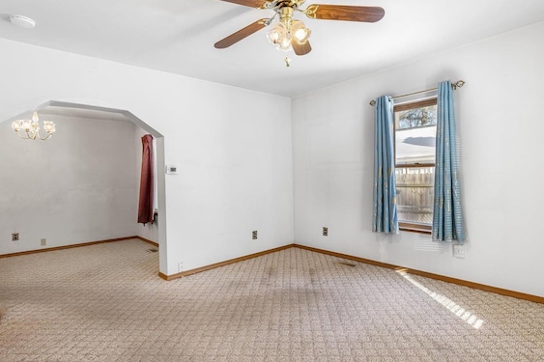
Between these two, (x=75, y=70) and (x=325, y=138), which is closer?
(x=75, y=70)

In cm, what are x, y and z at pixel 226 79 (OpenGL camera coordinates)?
(-61, 137, -403)

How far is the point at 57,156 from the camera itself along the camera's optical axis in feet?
18.3

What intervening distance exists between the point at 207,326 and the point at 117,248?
12.3 ft

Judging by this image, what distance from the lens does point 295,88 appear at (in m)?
4.56

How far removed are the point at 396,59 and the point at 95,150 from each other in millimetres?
5640

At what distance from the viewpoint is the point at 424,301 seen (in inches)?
113

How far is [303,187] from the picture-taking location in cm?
499

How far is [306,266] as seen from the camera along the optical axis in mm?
4039

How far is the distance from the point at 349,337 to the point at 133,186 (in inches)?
221

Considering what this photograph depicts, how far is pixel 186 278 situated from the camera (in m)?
3.69

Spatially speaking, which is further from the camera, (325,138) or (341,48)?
(325,138)

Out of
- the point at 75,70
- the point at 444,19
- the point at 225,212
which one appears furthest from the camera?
the point at 225,212

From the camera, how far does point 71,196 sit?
569 centimetres

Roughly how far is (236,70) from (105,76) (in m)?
1.45

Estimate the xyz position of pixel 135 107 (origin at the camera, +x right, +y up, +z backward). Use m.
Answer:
(-1.57, 0.85, -3.45)

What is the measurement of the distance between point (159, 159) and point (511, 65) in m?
3.91

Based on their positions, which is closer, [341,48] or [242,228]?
[341,48]

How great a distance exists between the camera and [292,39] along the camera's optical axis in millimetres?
2018

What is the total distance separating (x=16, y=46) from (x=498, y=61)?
4586mm

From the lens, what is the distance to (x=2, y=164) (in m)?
5.06

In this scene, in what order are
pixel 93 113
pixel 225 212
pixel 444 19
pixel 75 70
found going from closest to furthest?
1. pixel 444 19
2. pixel 75 70
3. pixel 225 212
4. pixel 93 113

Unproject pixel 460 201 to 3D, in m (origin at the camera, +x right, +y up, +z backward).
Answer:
(2.00, -0.22, -3.19)
